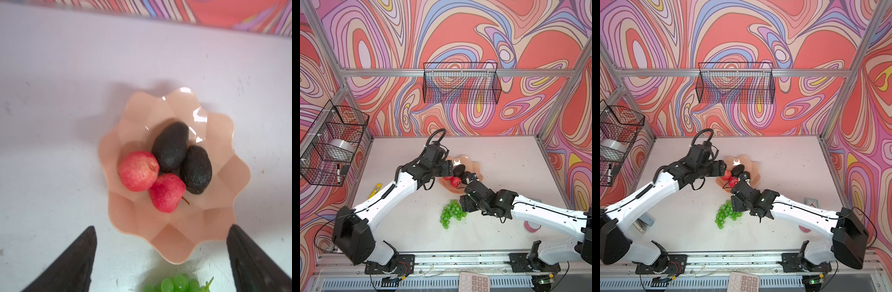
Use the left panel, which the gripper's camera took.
Input: For alignment with the peach-pink fruit bowl at column 217, row 219, what lateral step should the arm take in metres? Round it. Positive means right.
Output: 0.09
Input: How far does the hand need to go straight ahead to be even with the peach-pink fruit bowl at column 217, row 219 in metres? Round it.
Output: 0.13
